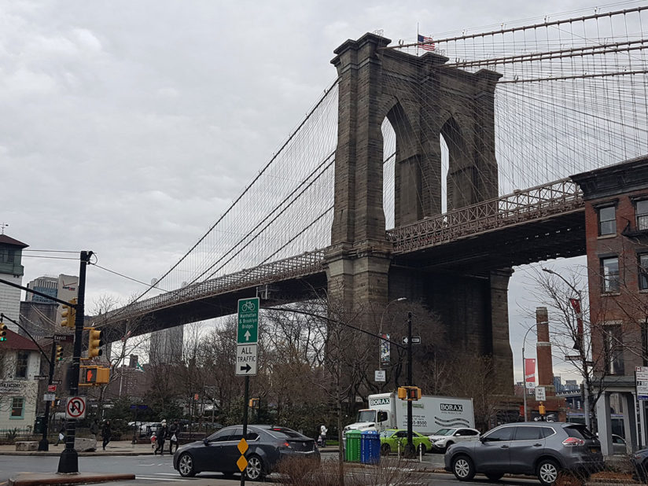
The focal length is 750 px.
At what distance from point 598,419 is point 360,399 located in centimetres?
2292

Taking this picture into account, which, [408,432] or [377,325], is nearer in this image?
[408,432]

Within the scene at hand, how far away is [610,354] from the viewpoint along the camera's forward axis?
31936 mm

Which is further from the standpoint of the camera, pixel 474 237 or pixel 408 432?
pixel 474 237

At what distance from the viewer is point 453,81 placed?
73.6 metres

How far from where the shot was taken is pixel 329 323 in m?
53.1

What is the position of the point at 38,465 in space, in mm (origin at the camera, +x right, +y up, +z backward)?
(-10319, -8021, -27086)

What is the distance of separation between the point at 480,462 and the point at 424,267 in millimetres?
46548

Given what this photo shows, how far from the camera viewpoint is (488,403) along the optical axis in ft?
190

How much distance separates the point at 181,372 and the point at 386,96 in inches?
1236

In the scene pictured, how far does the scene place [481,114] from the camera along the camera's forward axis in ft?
241

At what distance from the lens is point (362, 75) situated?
66671mm

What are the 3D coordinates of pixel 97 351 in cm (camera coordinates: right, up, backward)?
(-669, -320, -2219)

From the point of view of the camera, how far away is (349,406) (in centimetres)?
5130

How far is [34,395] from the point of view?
64758mm

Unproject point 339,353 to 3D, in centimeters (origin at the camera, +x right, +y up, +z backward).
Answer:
(101, -727, -4925)

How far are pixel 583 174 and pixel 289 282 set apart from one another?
119 ft

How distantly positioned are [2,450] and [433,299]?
131ft

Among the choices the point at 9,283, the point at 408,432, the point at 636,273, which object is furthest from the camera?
the point at 636,273

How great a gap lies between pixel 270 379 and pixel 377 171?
19.8 meters

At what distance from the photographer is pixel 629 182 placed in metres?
41.8

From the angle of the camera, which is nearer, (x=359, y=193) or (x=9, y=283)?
(x=9, y=283)

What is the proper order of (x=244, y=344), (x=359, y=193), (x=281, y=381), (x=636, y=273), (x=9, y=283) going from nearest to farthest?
(x=244, y=344), (x=9, y=283), (x=636, y=273), (x=281, y=381), (x=359, y=193)
